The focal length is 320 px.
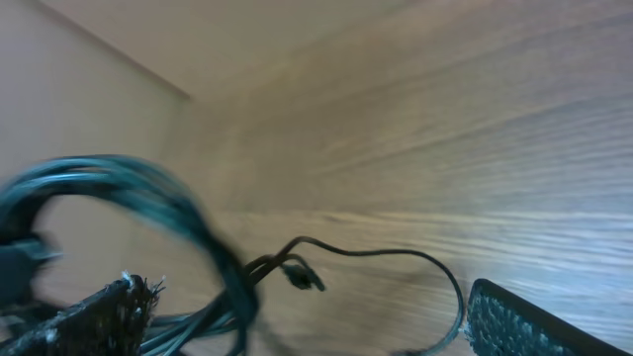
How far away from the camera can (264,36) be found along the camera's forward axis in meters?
0.70

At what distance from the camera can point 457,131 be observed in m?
0.40

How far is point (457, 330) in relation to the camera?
321mm

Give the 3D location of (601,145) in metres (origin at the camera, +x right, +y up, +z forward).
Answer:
(0.271, 0.029, 0.299)

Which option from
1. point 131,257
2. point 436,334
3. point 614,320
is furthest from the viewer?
point 131,257

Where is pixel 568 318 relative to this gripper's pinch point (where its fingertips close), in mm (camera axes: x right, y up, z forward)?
(217, -87, 176)

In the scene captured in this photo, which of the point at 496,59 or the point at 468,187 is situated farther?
the point at 496,59

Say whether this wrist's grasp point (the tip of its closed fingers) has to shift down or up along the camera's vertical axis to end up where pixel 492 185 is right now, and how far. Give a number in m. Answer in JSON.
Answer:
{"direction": "up", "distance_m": 0.025}

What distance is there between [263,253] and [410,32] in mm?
439

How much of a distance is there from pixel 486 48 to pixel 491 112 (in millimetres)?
97

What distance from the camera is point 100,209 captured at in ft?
2.82

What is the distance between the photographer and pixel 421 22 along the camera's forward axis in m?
0.51

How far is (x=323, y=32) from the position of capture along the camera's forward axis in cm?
65.5

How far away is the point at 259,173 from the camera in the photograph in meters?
0.64

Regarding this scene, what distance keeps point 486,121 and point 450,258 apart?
0.552ft

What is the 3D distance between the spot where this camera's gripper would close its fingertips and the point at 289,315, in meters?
0.41

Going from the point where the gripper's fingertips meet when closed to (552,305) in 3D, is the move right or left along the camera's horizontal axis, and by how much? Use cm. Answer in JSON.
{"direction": "right", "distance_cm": 21.1}

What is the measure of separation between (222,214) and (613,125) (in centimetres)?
62.0

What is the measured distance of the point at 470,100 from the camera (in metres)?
0.40

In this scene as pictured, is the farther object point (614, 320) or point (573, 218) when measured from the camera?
point (573, 218)

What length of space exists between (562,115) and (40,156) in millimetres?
1022

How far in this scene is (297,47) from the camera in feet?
2.33

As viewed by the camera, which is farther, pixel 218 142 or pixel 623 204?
pixel 218 142

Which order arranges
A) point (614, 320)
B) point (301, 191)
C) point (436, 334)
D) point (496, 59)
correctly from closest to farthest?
point (614, 320), point (436, 334), point (496, 59), point (301, 191)

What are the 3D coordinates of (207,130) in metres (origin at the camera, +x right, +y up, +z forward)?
(-0.293, 0.127, 0.881)

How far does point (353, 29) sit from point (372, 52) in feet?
0.31

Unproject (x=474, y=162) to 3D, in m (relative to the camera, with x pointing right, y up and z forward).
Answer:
(0.186, 0.016, 0.371)
